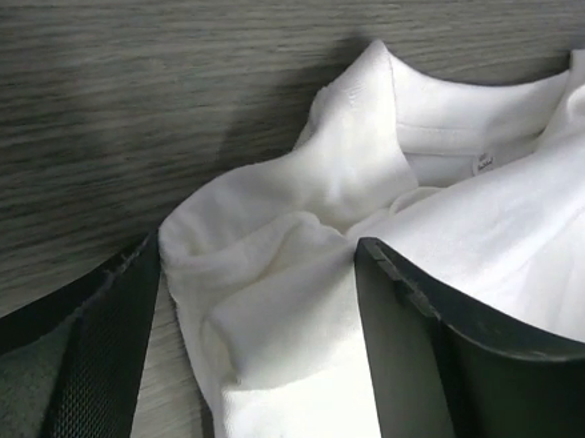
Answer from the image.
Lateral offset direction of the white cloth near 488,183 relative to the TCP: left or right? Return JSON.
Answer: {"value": "right"}
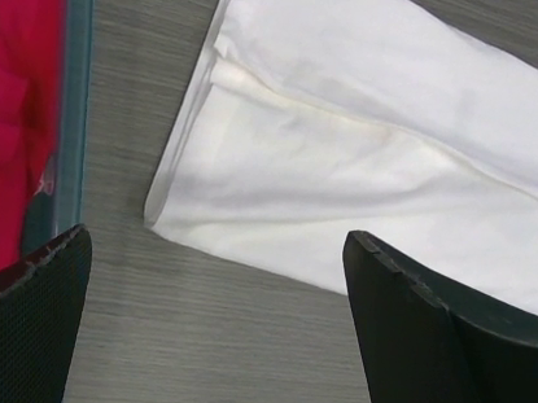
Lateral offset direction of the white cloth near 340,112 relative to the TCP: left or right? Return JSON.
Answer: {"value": "right"}
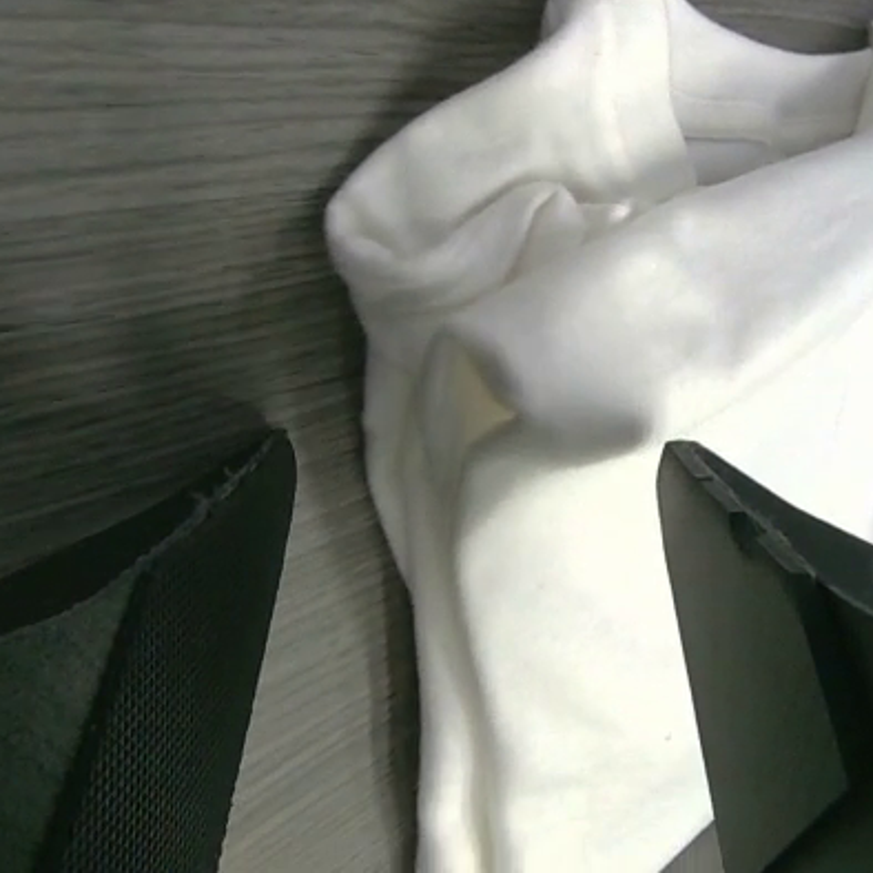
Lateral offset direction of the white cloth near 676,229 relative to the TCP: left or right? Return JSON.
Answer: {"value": "right"}
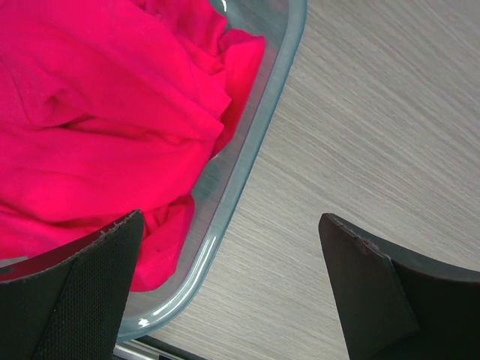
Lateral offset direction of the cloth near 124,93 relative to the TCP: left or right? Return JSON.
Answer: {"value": "left"}
